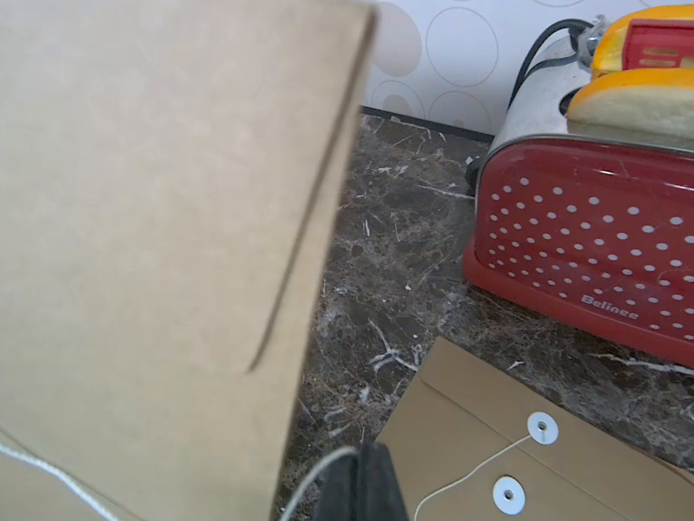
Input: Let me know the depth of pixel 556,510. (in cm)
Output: Around 31.5 cm
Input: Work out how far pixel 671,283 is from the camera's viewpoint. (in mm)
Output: Around 282 mm
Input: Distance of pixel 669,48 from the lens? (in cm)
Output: Around 23.3 cm
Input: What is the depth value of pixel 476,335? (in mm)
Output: Around 409 mm
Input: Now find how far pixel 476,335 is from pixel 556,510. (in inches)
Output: Around 5.9 in
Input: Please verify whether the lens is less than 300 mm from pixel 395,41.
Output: No
